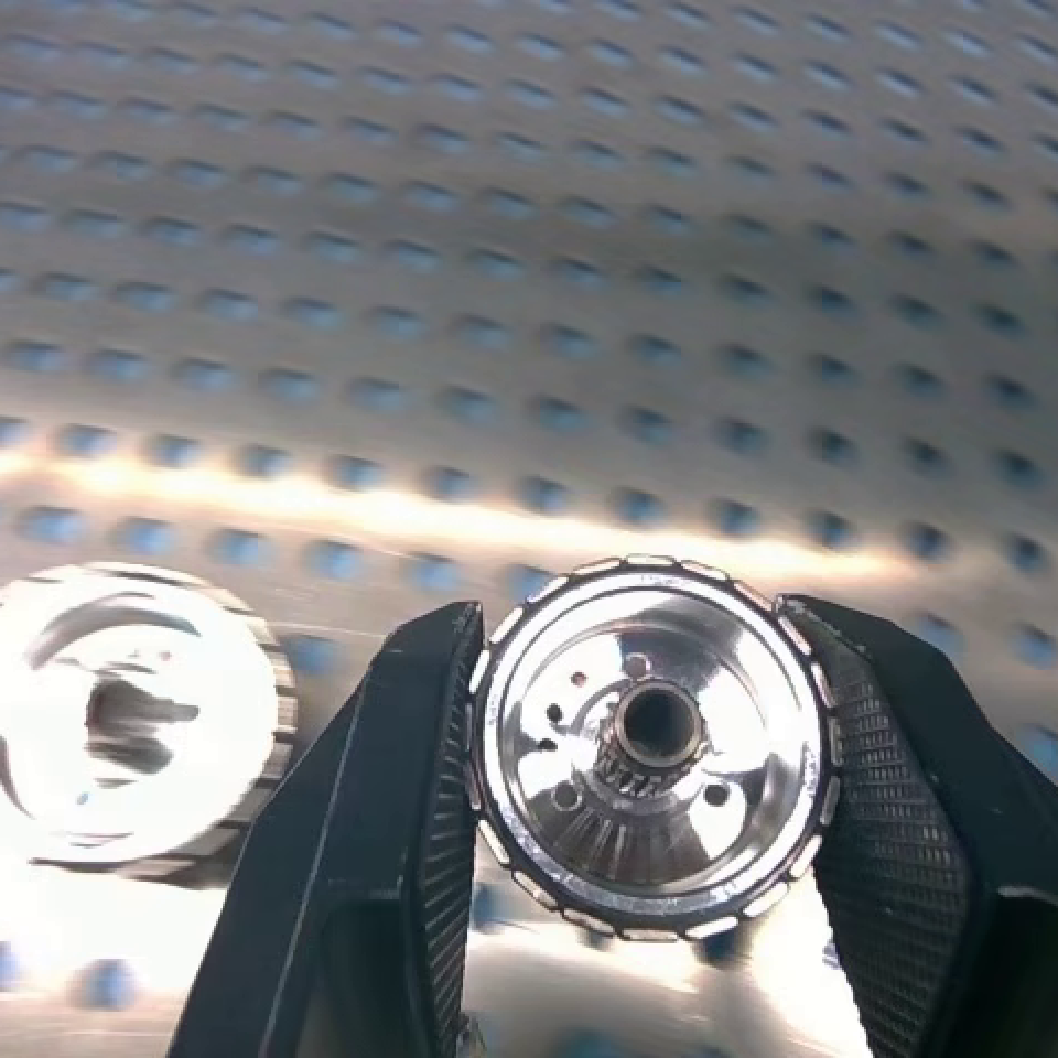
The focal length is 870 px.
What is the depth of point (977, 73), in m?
0.232
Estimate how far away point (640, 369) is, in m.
0.183
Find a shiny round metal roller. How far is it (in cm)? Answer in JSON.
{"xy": [655, 792], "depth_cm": 8.6}
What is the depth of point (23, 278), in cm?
18.9
